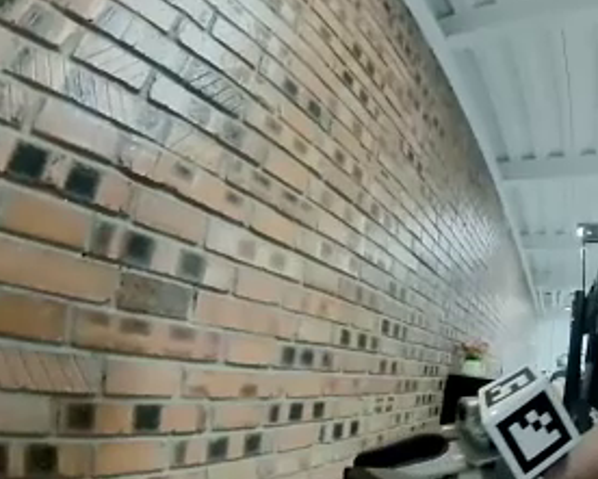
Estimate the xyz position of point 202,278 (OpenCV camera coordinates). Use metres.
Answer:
(-0.160, 0.061, 0.537)

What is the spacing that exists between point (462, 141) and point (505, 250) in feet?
3.955

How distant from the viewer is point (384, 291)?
0.966 metres

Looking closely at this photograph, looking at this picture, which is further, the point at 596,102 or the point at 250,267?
the point at 596,102

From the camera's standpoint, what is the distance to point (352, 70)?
2.977ft

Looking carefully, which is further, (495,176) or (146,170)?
(495,176)

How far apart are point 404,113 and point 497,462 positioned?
115.5 cm

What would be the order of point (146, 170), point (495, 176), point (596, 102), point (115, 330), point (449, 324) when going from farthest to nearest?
point (495, 176) > point (596, 102) > point (449, 324) > point (146, 170) > point (115, 330)

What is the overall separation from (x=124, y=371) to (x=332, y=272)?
1.653ft

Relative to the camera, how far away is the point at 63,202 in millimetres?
397

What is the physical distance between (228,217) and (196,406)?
0.327m

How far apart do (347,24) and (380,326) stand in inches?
35.55

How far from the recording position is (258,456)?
0.566 metres

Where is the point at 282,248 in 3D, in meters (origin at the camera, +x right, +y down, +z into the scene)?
(-0.033, 0.017, 0.675)

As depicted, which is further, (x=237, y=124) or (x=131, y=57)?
(x=237, y=124)

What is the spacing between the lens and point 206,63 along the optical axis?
0.572m

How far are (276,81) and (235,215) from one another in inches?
12.32

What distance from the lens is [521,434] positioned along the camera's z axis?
0.197m

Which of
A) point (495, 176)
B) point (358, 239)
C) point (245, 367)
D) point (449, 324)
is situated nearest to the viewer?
point (245, 367)

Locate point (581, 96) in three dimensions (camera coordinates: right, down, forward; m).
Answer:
(1.786, -1.051, 1.681)

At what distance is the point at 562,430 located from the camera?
18.7 cm

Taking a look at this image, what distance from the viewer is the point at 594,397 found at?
2.916ft

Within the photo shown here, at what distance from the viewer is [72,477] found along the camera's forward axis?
33.4cm
